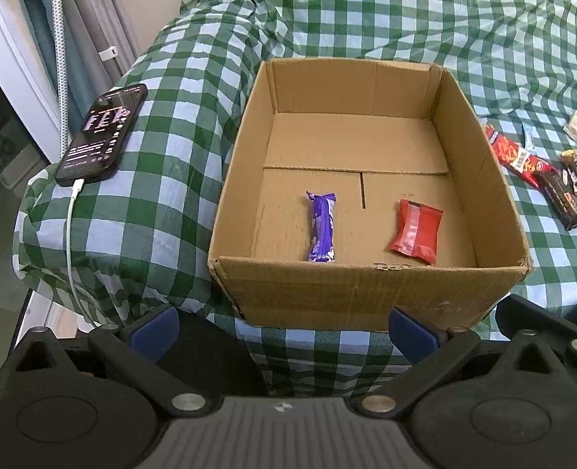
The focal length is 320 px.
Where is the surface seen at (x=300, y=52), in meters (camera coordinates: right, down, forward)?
(0.027, -0.403, 0.638)

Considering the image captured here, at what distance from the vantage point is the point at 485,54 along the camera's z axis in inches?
20.83

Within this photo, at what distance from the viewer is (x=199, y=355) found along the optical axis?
1.055 feet

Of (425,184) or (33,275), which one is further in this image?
(425,184)

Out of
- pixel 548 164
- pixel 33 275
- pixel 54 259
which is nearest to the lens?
pixel 54 259

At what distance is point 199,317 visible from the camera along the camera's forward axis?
1.161 ft

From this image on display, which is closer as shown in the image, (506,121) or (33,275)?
(33,275)

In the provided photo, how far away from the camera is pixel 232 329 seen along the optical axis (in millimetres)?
367

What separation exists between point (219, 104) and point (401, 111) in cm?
29.0

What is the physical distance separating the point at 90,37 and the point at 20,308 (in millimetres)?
853

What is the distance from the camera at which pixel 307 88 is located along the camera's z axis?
1.537 ft

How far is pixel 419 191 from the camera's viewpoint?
402 millimetres

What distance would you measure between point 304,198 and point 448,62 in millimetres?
466

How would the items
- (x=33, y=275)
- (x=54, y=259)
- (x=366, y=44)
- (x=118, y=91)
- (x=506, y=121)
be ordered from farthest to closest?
(x=366, y=44) → (x=506, y=121) → (x=118, y=91) → (x=33, y=275) → (x=54, y=259)

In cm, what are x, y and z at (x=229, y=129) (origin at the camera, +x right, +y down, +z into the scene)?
(-8.1, -14.4, 42.2)

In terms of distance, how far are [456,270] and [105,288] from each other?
31.3cm

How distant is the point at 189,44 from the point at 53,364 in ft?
1.67

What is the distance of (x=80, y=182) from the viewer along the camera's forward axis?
0.26 metres

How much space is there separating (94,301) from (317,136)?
37.9 centimetres

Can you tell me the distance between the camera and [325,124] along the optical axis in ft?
1.60

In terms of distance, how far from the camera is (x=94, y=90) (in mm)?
705

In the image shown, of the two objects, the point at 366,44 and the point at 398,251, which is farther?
the point at 366,44

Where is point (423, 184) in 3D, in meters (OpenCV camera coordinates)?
(0.182, -0.067, 0.407)
